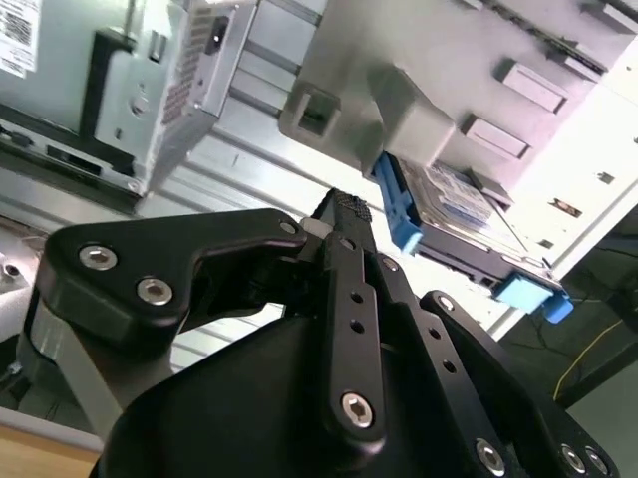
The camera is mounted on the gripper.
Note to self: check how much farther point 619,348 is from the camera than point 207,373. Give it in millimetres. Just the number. 1502
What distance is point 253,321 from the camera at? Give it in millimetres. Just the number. 465
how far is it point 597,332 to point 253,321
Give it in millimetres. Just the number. 1609
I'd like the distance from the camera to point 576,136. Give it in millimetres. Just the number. 342
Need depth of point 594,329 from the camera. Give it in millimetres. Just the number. 1523
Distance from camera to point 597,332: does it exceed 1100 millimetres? yes
